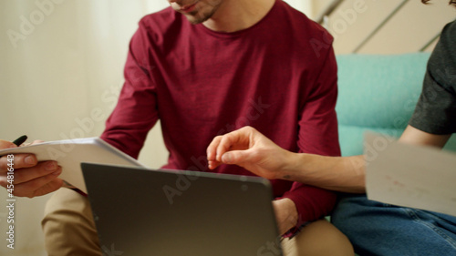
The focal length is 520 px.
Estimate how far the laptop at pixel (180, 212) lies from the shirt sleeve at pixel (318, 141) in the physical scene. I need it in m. 0.490 metres
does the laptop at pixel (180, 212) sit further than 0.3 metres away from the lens yes
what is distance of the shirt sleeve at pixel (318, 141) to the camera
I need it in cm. 120.2 centimetres
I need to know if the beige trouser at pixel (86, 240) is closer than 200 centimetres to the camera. yes
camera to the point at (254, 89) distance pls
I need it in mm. 1251 millimetres
